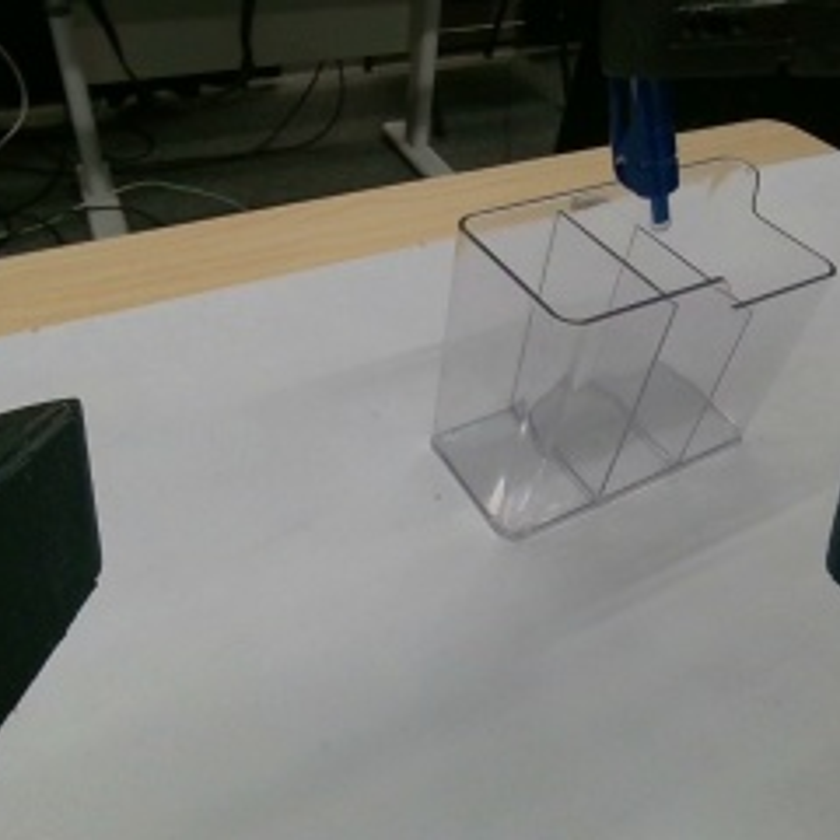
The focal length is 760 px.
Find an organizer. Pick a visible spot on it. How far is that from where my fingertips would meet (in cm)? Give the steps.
Where the fingertips would meet: at (482, 463), depth ≈ 11.2 cm
Organizer: at (624, 376), depth ≈ 23.6 cm
Forward = object depth - fingertip depth = 23.6 - 11.2 = 12.4 cm
Right of the fingertips ≈ 5.6 cm
Down from the fingertips ≈ -2.0 cm
Distance = sqrt(forward^2 + right^2 + down^2) = sqrt(12.4^2 + 5.6^2 + (-2.0)^2) = 13.8 cm
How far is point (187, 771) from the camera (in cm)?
21.2
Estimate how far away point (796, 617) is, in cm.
26.3
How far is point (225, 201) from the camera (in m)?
1.653
